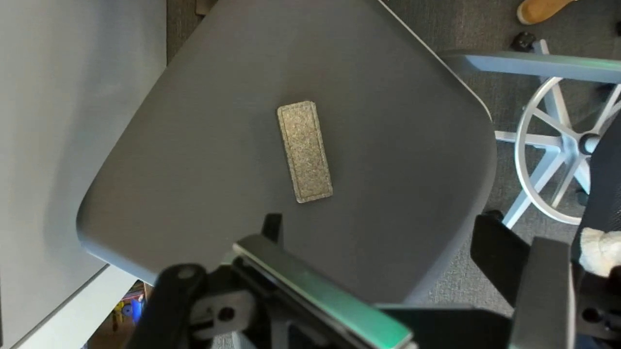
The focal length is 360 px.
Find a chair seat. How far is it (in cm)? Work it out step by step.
Pixel: (218, 145)
Edge pixels: (126, 129), (496, 162)
Size in pixels = √((496 − 126)² + (162 − 129)²) = 371 px
Physical size ≈ 50.9 cm
Depth = focal length × physical size / size in pixels = 360 × 50.9 / 371 = 49.4 cm
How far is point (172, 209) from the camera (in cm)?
47.4
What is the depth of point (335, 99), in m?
0.47
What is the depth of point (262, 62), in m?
0.46
